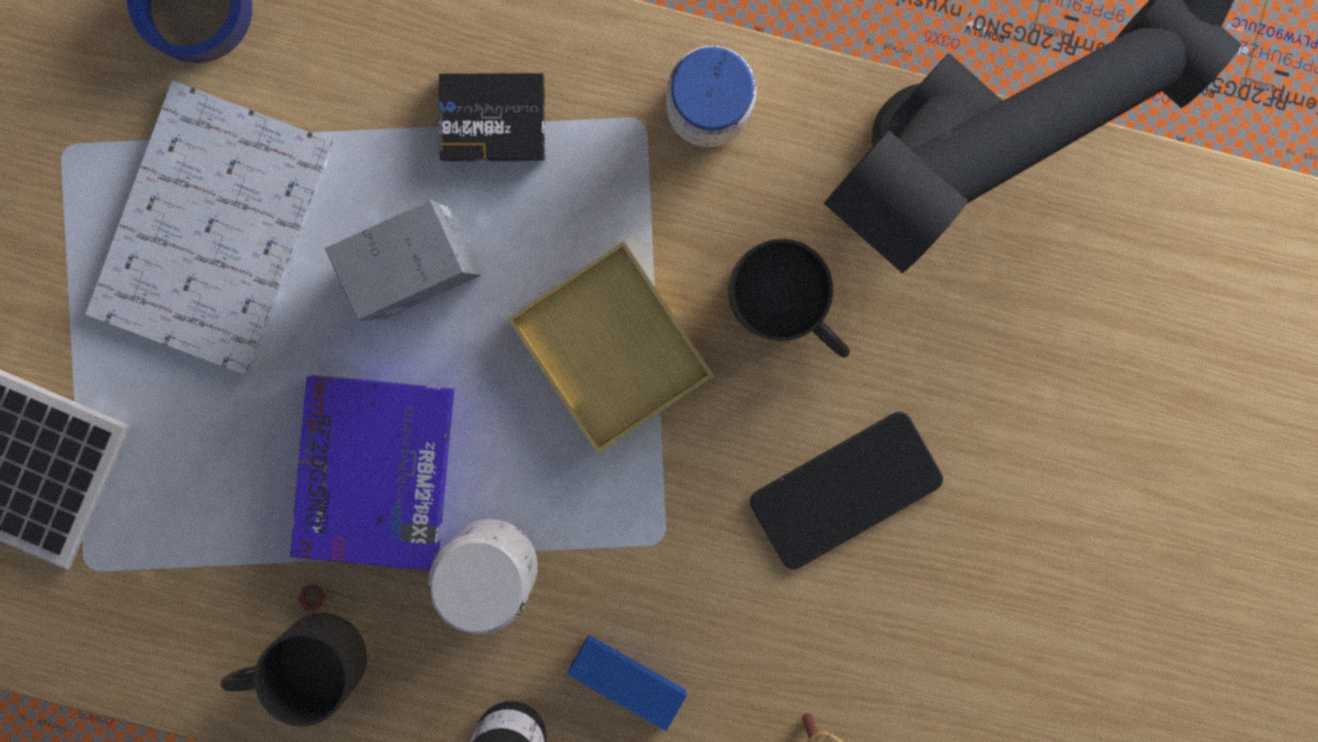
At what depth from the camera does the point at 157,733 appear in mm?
2442

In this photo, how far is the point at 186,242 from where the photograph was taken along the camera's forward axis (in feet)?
5.830

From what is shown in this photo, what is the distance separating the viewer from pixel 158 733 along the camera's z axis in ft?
8.012

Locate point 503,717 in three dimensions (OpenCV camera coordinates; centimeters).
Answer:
(-12.6, 27.9, 172.9)

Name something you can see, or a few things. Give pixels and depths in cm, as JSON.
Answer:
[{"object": "phone", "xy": [846, 490], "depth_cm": 178.6}, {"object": "nut", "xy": [305, 603], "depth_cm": 178.9}]

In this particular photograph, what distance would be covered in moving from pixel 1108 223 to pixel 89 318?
0.854 metres

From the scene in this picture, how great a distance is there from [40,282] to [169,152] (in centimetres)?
15.5

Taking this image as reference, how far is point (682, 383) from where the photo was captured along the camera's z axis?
5.868ft

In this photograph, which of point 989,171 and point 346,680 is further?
point 346,680

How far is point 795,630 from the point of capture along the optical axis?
1798 mm

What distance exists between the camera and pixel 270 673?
174.5cm

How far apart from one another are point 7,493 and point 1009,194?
870 mm

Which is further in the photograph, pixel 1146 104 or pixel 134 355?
pixel 1146 104

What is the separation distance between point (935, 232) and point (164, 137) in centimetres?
71.6

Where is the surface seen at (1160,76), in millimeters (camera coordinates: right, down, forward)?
(359, -211, 1536)

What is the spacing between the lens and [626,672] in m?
1.770

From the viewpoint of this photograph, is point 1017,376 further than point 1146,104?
No

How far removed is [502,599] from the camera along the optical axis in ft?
5.446
